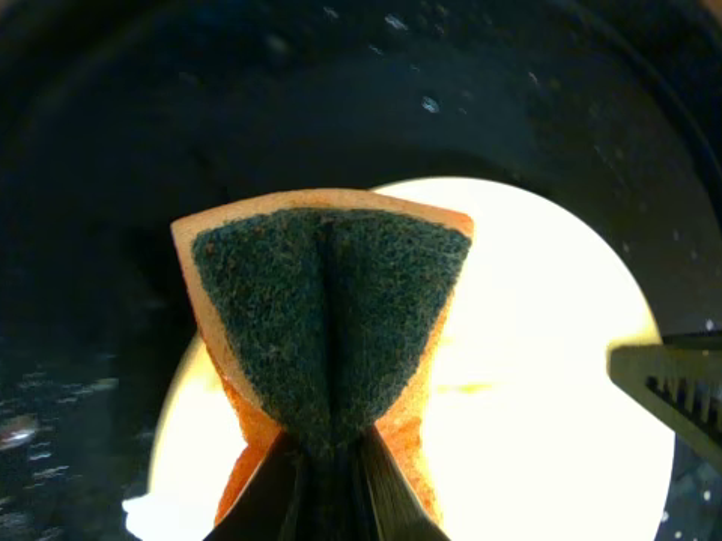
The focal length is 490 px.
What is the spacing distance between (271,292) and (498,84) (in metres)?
0.13

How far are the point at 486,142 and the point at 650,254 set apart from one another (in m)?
0.09

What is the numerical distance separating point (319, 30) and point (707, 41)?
0.515ft

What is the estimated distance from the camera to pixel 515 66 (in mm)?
179

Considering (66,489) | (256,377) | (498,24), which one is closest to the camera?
(256,377)

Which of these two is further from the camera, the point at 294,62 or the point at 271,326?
the point at 294,62

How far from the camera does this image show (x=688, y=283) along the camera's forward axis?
0.21 metres

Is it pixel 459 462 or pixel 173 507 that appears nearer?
pixel 173 507

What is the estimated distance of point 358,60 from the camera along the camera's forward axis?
0.16m

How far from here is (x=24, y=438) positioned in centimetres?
13.1

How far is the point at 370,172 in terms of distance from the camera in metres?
0.16

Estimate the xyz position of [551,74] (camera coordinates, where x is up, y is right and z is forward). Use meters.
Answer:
(0.073, 0.070, 0.185)

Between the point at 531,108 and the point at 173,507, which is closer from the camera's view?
the point at 173,507

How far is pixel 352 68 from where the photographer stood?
0.16 m

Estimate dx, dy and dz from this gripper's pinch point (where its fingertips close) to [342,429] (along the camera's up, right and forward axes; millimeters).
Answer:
(6, 4, -9)

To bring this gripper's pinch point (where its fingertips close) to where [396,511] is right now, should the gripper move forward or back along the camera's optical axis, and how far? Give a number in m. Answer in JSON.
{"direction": "back", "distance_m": 0.035}

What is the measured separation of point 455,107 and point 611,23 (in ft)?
0.24

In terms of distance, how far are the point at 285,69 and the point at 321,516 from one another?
0.414 feet

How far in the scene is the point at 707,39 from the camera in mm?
200

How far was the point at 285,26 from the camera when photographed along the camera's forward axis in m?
0.15

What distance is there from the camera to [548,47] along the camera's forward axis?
184 mm

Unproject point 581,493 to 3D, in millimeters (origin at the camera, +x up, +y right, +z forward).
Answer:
(-89, 88, 200)

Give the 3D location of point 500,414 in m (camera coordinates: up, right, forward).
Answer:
(-0.054, 0.052, 0.189)

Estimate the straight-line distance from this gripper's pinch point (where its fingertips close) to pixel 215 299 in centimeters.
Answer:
3.5

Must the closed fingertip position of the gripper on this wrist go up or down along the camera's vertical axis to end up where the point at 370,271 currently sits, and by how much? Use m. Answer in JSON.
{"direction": "up", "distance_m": 0.034}

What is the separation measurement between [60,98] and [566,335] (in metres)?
0.19

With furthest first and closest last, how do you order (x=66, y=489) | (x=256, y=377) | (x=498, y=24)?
(x=498, y=24) > (x=66, y=489) > (x=256, y=377)
